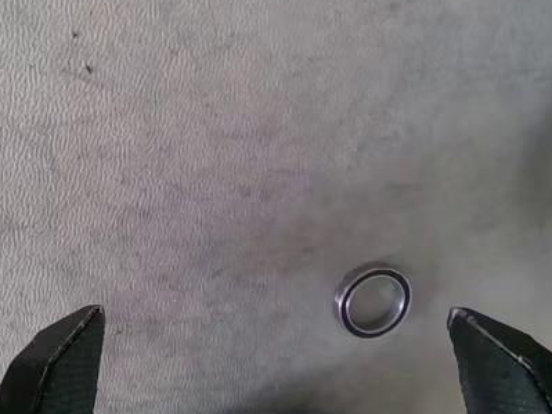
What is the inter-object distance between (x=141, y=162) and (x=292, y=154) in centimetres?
3.2

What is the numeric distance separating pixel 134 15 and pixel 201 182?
34 millimetres

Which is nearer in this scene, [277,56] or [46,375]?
[46,375]

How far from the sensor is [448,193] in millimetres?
137

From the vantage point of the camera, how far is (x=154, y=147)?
0.107 metres

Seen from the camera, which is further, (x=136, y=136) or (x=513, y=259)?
(x=513, y=259)

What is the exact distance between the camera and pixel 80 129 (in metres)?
0.101

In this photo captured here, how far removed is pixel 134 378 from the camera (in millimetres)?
119

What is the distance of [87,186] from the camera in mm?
104

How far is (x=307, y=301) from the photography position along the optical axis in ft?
0.429

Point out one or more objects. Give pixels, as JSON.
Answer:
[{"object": "small loose metal ring", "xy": [375, 301]}]

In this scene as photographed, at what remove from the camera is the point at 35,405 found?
0.221 ft

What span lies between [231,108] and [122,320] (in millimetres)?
50

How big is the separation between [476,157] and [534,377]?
2.63 inches

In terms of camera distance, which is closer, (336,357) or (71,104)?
(71,104)

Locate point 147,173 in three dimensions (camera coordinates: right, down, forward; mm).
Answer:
(-26, -7, 108)

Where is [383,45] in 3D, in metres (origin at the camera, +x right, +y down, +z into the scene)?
(0.022, -0.034, 0.120)

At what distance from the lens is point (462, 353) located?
0.330 ft
